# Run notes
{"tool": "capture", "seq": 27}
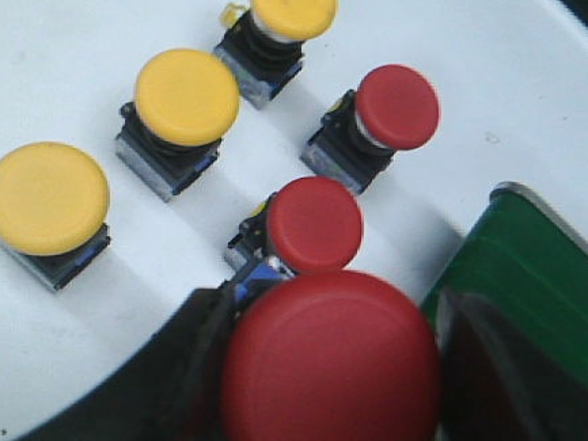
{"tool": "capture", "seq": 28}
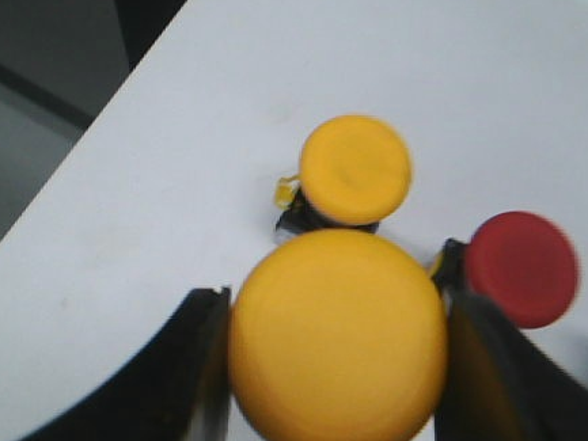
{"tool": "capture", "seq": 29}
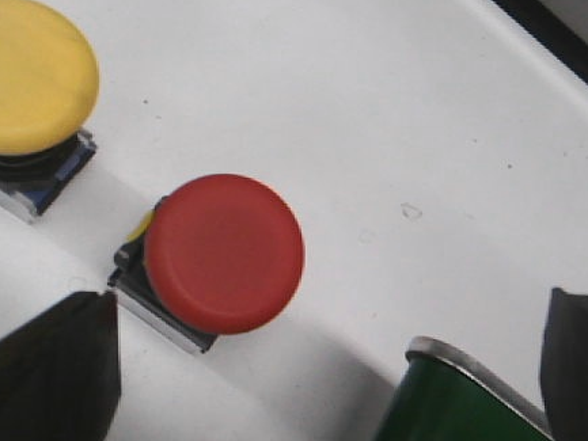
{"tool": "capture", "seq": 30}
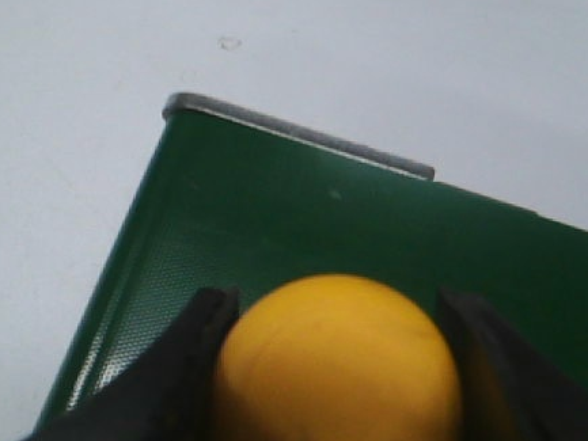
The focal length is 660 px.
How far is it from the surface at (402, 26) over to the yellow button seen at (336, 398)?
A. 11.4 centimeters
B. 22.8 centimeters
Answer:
B
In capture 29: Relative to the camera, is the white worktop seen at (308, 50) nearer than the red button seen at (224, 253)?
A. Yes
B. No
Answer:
B
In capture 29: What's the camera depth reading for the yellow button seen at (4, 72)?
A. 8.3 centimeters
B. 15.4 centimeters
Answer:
B
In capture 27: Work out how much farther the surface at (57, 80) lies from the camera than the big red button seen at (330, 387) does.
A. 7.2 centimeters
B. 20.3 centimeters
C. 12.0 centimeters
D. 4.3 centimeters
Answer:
B
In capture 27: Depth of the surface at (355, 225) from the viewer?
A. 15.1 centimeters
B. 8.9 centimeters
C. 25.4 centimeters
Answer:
C
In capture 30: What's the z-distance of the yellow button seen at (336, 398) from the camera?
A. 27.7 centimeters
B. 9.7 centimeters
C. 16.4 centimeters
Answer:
B
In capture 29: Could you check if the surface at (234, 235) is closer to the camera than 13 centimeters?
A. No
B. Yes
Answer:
A
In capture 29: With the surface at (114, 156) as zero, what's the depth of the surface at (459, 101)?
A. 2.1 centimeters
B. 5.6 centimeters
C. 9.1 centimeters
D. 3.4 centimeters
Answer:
B
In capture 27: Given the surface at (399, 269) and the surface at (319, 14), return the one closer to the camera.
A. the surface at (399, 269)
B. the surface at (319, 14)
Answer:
B
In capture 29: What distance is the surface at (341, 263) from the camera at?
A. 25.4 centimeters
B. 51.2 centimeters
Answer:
A
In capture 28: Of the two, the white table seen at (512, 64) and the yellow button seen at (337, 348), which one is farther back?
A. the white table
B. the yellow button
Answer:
A
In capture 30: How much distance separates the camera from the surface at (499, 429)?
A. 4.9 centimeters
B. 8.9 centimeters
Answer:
B
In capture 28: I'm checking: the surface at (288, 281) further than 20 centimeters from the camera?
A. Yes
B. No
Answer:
B
